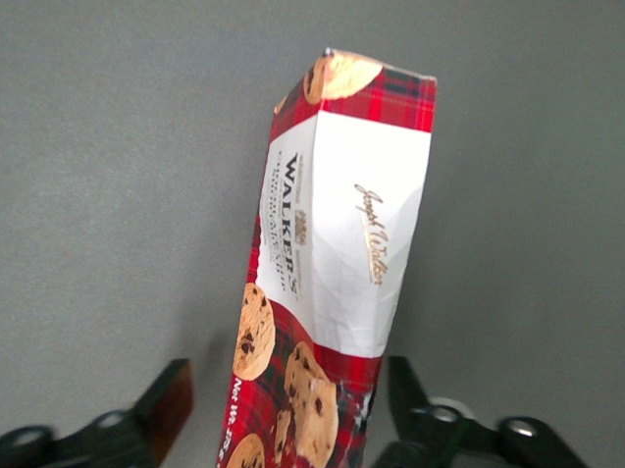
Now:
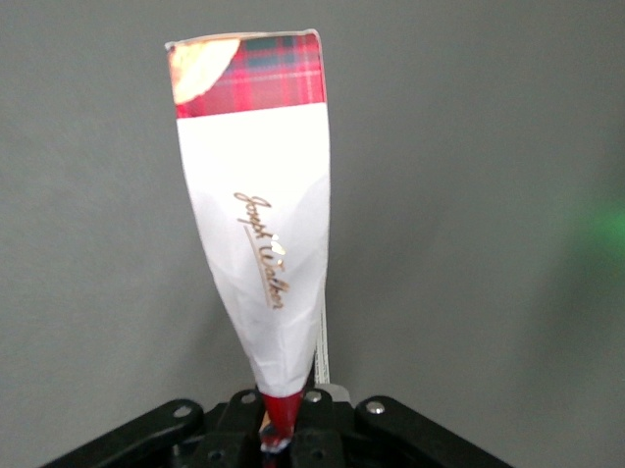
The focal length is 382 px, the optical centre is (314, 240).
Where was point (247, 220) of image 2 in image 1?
moved
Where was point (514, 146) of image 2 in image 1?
out of view
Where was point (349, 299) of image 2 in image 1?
hidden
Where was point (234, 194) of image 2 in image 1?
moved
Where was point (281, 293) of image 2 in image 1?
moved
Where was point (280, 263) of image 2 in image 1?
moved
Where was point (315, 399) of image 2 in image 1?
on the gripper
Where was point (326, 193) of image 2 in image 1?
moved
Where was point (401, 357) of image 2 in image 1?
[454, 319]
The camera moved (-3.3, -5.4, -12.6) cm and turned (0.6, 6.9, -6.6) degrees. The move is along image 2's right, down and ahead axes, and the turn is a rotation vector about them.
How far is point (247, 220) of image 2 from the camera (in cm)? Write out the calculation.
In image 1: it moved, so can't triangulate
Estimated depth ≈ 10.2 cm
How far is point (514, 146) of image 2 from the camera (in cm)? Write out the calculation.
In image 1: out of view, so can't triangulate
Estimated depth ≈ 38.0 cm
